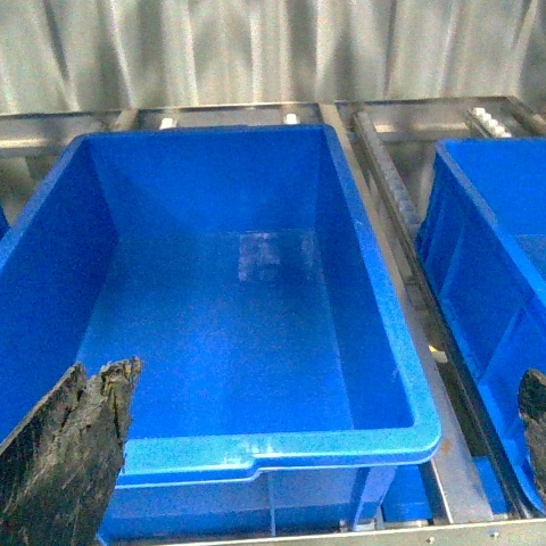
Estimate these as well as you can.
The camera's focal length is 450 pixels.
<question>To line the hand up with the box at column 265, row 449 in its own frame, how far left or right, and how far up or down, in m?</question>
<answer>left 0.02 m, down 0.15 m</answer>
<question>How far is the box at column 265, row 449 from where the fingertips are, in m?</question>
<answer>0.18 m</answer>
